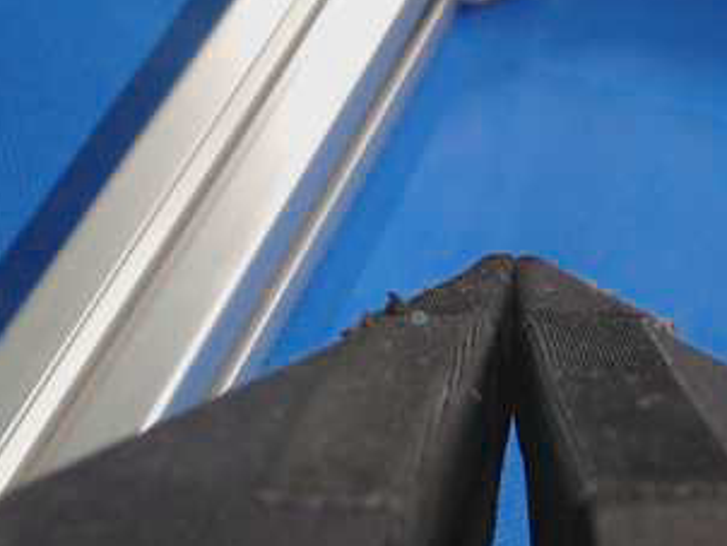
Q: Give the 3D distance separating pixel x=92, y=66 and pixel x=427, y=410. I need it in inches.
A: Estimated: 8.7 in.
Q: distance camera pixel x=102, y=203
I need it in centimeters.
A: Depth: 24.6 cm.
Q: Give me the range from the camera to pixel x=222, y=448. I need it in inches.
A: Approximately 3.5 in.
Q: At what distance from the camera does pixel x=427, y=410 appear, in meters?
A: 0.097 m from the camera.
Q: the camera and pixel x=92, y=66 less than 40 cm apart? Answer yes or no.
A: yes
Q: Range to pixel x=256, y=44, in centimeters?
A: The camera is 26.7 cm from pixel x=256, y=44.
